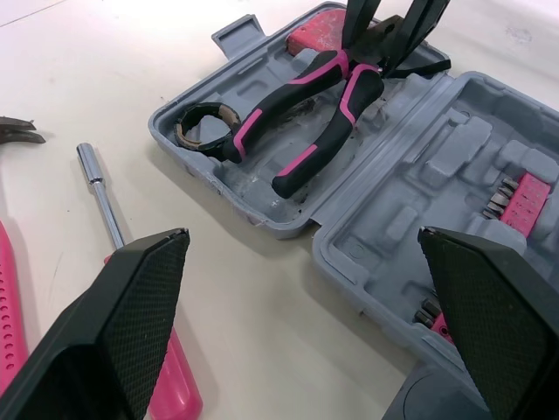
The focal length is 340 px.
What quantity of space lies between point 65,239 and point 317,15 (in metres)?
0.250

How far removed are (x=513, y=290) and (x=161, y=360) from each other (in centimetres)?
7.6

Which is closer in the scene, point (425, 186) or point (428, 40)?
point (425, 186)

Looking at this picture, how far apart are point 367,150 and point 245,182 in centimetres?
7.8

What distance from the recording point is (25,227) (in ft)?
0.685

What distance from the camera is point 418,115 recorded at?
0.229 meters

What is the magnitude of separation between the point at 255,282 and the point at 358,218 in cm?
6.9

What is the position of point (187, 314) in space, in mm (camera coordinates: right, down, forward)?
(-49, 56, 185)

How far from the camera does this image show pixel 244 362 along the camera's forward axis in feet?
0.571

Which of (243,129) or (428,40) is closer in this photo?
(243,129)

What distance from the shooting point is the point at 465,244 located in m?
0.079

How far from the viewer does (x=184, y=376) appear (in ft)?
0.516

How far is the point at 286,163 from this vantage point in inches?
8.93

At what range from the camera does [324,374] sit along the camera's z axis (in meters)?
0.172

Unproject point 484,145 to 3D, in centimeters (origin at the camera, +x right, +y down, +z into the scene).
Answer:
(13.9, -4.4, 22.9)

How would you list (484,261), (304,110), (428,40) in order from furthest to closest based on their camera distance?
(428,40)
(304,110)
(484,261)

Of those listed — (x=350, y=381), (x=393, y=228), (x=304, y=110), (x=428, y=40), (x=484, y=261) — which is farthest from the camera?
(x=428, y=40)

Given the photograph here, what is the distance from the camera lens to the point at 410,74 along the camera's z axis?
251 mm

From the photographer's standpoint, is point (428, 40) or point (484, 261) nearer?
point (484, 261)

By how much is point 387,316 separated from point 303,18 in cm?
24.3

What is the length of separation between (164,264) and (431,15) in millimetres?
219

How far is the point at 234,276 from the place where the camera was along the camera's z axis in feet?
0.647

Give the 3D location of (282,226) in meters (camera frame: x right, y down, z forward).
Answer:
(0.002, 0.008, 0.184)
